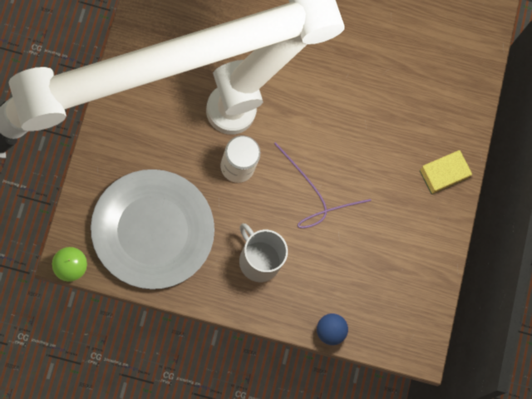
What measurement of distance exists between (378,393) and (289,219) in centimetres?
83.7

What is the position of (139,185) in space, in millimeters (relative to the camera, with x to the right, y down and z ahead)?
(-270, -29, 2764)

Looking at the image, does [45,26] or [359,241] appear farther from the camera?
[45,26]

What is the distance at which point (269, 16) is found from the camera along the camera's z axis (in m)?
2.378

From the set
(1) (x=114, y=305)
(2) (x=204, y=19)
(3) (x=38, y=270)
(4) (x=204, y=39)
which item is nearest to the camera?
(4) (x=204, y=39)

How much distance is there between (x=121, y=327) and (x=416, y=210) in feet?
3.137

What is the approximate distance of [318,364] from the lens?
11.300ft

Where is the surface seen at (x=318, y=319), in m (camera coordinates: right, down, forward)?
(0.112, 0.255, 2.749)

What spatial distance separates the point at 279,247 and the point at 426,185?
0.373 meters

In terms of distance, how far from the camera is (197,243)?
2747mm

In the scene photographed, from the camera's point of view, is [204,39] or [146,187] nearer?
[204,39]

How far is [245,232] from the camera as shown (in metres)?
2.745

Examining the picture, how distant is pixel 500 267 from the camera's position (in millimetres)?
2846

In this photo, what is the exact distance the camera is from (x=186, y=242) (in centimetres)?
275.2

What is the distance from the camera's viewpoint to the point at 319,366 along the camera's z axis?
344.3 cm

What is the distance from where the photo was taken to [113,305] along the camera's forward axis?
3415mm

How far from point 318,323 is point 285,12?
2.254ft
